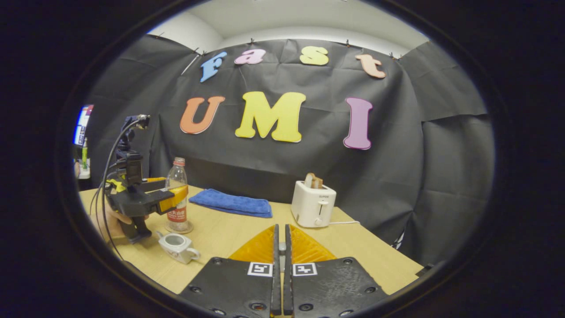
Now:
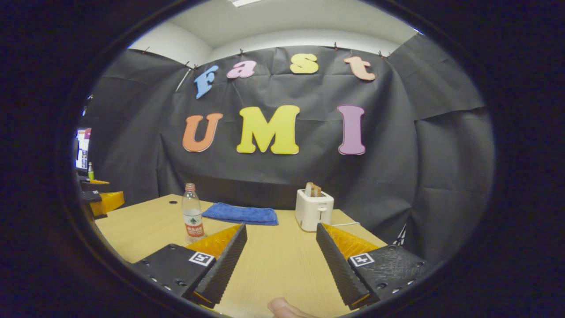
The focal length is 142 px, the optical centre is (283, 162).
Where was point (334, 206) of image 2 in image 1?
[335, 201]
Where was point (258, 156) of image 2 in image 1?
[257, 142]
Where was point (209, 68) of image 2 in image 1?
[217, 54]
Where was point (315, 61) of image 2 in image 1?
[325, 54]
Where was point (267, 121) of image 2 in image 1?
[271, 106]
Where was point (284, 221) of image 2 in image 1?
[279, 214]
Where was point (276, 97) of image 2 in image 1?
[283, 84]
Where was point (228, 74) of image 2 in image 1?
[236, 60]
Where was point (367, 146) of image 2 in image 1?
[373, 141]
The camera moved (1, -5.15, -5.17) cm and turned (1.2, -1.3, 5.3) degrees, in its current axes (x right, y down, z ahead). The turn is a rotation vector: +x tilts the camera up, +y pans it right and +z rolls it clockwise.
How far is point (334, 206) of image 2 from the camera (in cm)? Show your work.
In image 1: (335, 201)
Lens distortion: too large to triangulate
Depth by eye ≈ 72.3 cm
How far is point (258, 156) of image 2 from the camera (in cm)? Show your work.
In image 1: (257, 142)
Lens distortion: small
With the camera's turn undone = (257, 142) rotated by (-1.2, 1.3, -5.3) degrees = (259, 147)
Shift in y = 147 − 156 = -9 px, too small to triangulate
Depth by eye ≈ 76.0 cm
